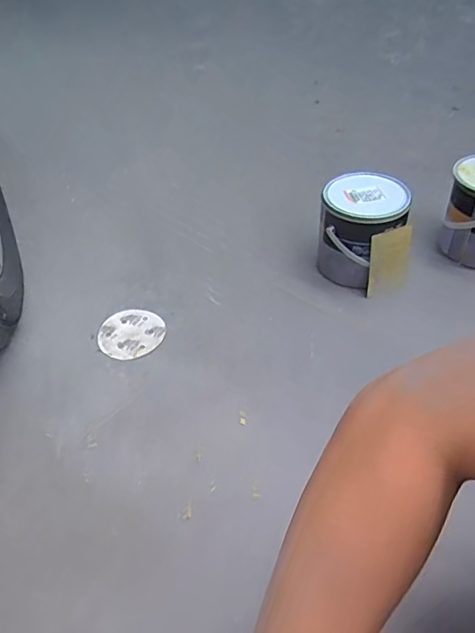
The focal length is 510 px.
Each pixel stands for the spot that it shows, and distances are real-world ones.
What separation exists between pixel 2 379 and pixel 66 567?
0.332 m

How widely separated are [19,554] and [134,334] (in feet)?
1.323

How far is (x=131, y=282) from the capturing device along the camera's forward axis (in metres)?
1.073

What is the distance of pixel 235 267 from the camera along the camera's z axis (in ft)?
3.388

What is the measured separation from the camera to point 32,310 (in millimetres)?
1007

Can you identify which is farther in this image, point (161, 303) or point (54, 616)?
point (161, 303)

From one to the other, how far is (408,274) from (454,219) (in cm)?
14.3

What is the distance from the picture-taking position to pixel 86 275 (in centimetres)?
109.7

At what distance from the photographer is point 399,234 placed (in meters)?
0.879

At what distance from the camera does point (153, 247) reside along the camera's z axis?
3.766 ft

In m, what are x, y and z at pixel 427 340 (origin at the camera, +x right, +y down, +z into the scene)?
(0.368, 0.047, 0.984)

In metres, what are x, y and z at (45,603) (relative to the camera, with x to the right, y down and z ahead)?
(-0.241, 0.361, 0.639)

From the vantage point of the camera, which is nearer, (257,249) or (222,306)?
(222,306)

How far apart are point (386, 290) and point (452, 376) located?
70.5cm

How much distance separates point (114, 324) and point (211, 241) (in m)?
0.316

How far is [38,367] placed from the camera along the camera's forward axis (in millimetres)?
888

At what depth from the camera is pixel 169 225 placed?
46.51 inches

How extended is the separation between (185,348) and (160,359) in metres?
0.051

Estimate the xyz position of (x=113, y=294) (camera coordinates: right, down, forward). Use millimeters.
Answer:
(-253, -45, 1035)

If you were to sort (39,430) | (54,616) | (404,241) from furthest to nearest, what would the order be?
(404,241), (39,430), (54,616)

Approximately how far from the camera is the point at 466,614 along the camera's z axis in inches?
23.21

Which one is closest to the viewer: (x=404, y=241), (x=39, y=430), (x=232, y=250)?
(x=39, y=430)

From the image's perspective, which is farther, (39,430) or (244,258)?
(244,258)
